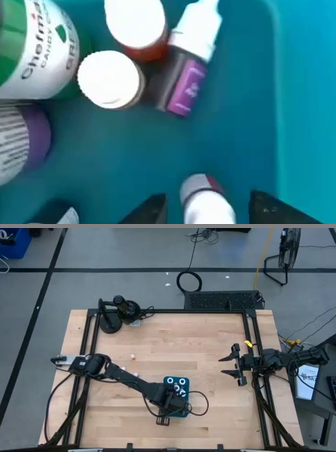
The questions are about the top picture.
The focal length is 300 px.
Are the gripper fingertips closer than 0.01 metres to the small white-capped food coloring bottle at <207, 219>? Return a boolean.
false
